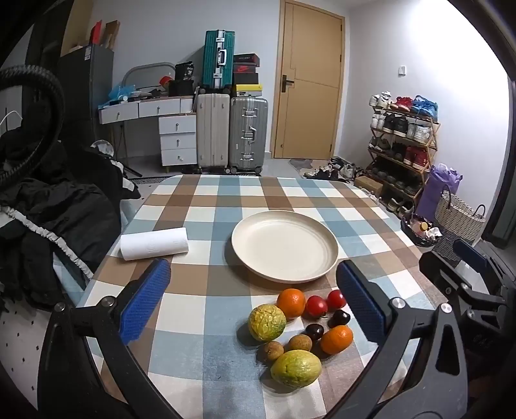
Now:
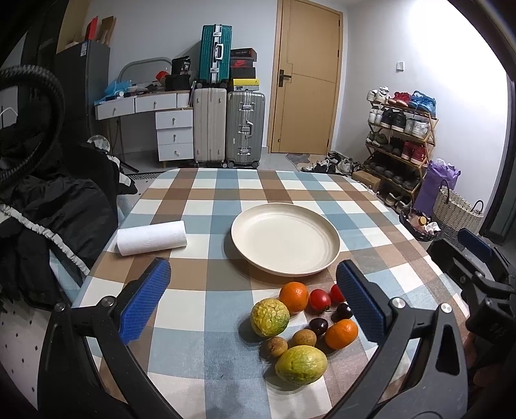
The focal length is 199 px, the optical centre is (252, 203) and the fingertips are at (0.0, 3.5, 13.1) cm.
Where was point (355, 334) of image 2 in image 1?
[350, 339]
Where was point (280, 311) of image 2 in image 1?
[276, 316]
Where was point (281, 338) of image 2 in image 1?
[277, 342]
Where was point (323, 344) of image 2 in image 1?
[319, 348]
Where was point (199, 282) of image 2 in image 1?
[199, 288]
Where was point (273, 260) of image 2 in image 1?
[273, 267]
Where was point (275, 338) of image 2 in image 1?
[271, 342]
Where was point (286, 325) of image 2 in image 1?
[282, 330]
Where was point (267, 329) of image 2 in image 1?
[263, 333]
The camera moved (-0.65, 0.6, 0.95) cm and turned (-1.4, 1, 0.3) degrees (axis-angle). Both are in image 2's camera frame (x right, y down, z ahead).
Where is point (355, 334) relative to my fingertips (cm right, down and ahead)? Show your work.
In image 1: (350, 339)
Lens distortion: too large to triangulate
Estimated depth ≈ 19.1 cm
Right of the camera ≈ 13.3 cm
Down from the camera ≈ 17.0 cm
Offset = (right, down, depth) - fingertips = (13.3, 17.0, 19.1) - (0.0, 3.5, 13.1) = (13.3, 13.5, 6.0) cm
Is that point where the fingertips would close? no
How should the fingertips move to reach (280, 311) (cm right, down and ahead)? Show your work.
In image 1: (276, 316)
Lens distortion: too large to triangulate
Estimated depth ≈ 22.2 cm
Right of the camera ≈ 3.4 cm
Down from the camera ≈ 13.6 cm
Offset = (right, down, depth) - fingertips = (3.4, 13.6, 22.2) - (0.0, 3.5, 13.1) = (3.4, 10.1, 9.1) cm
Is that point where the fingertips would close? no
